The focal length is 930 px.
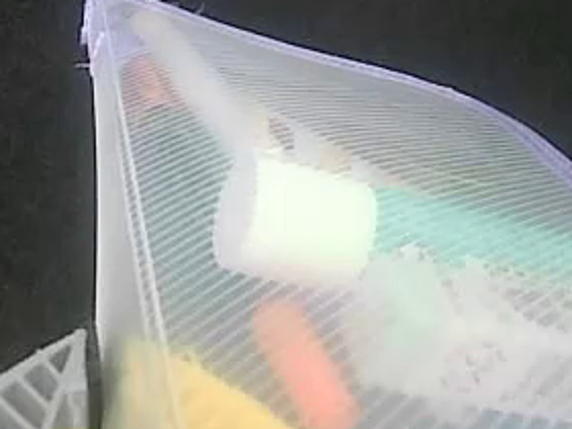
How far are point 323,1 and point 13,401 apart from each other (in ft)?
0.584

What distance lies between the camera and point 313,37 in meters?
0.270

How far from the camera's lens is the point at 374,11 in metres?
0.274

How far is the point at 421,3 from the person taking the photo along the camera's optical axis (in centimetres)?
27.7

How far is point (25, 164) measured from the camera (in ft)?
0.834

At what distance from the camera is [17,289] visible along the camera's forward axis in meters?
0.259

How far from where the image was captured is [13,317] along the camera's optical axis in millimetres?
260

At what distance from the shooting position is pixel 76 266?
263 mm

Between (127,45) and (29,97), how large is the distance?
38mm

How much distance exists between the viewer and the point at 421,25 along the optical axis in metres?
0.278

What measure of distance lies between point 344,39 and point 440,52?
0.030m

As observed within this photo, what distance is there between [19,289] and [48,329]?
0.015m

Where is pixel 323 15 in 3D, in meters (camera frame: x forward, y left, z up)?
(0.270, -0.011, 0.057)

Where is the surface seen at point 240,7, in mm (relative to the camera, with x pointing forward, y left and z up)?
(263, 13, 59)
